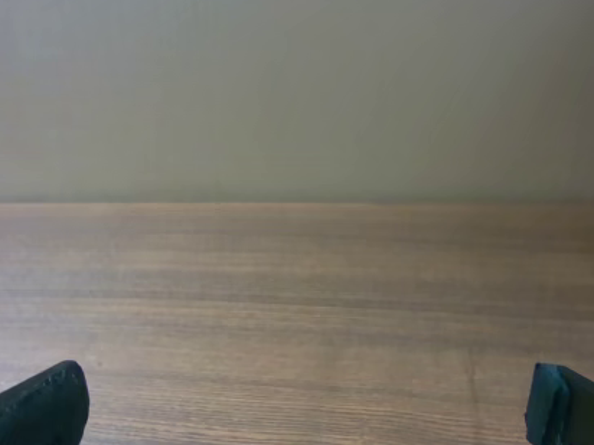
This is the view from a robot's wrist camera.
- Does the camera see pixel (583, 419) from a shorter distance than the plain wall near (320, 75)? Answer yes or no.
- Yes.
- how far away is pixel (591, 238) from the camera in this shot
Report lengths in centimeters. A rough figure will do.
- About 50 cm.
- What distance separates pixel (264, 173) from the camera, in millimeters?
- About 645 mm.
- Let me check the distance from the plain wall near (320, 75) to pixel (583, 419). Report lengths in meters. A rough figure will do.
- About 0.54 m.
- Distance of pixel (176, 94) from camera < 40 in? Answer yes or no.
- Yes.
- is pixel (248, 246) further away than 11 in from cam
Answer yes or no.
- Yes.
